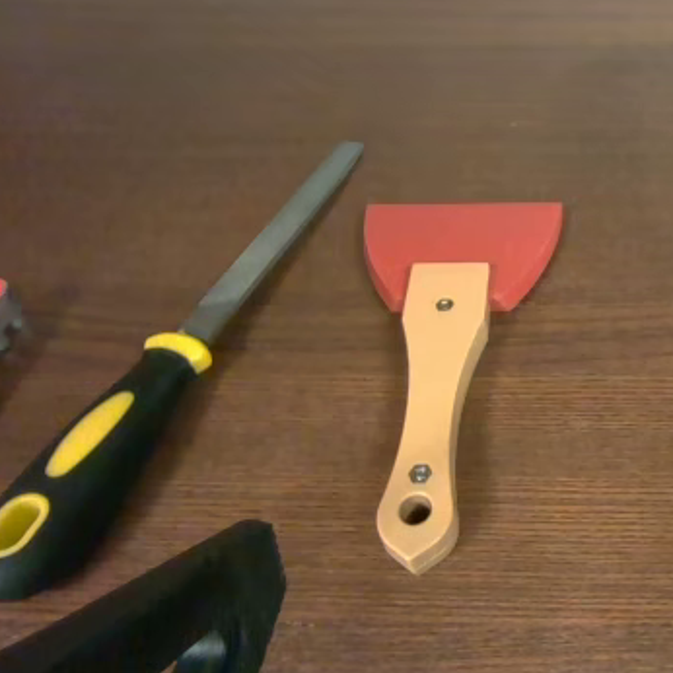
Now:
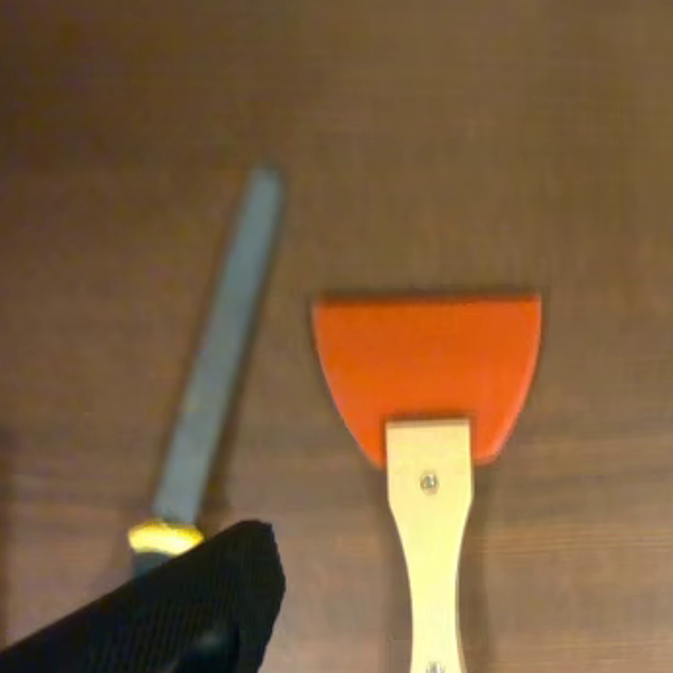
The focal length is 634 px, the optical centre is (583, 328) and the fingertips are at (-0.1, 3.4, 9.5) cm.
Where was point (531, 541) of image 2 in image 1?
[543, 383]
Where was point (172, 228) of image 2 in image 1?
[270, 174]
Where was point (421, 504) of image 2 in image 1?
[433, 320]
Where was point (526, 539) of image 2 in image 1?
[537, 381]
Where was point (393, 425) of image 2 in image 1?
[419, 264]
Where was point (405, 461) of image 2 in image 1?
[424, 288]
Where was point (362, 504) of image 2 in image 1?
[376, 351]
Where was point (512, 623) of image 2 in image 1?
[515, 459]
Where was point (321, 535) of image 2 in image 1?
[328, 372]
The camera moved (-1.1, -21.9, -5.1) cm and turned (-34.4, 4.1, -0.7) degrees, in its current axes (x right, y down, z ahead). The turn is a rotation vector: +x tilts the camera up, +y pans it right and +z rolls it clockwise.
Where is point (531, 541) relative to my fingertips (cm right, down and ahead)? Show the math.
In image 1: (543, 383)
Lens distortion: small
Corrected for the turn = (543, 383) rotated by (34.4, -4.1, 0.7) degrees = (488, -32)
Shift in y = -32 - 541 = -573 px
Pixels from centre = -32 - 328 = -360 px
Depth = (focal length × move down - pixels from centre × move ahead) / shift = (634 × (-21.9) - (-360) × (-5.1)) / (-573) = (-13884.6 - 1836) / (-573) = -15720.6 / (-573) = 27.4 cm
Right of the camera = (x - centre x) × depth / focal length = (531 - 583) × 27.4 / 634 = -2.2 cm
Down from the camera = (y - centre y) × depth / focal length = (541 - 328) × 27.4 / 634 = 9.2 cm
From the fingertips = (right, down, depth) - fingertips = (-2.2, 9.2, 27.4) - (-0.1, 3.4, 9.5) = (-2.1, 5.8, 17.9) cm
Would the fingertips close on that exact spot? no
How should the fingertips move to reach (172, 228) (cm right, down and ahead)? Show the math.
In image 1: (270, 174)
Lens distortion: small
Corrected for the turn = (270, 174) rotated by (34.4, -4.1, 0.7) degrees = (49, -413)
Shift in y = -413 - 228 = -641 px
Pixels from centre = -413 - 328 = -741 px
Depth = (focal length × move down - pixels from centre × move ahead) / shift = (634 × (-21.9) - (-741) × (-5.1)) / (-641) = (-13884.6 - 3779.1) / (-641) = -17663.7 / (-641) = 27.6 cm
Right of the camera ≈ -18.1 cm
Down from the camera ≈ -4.4 cm
From the fingertips = (right, down, depth) - fingertips = (-18.1, -4.4, 27.6) - (-0.1, 3.4, 9.5) = (-18.0, -7.8, 18.1) cm
Would the fingertips close on that exact spot? no
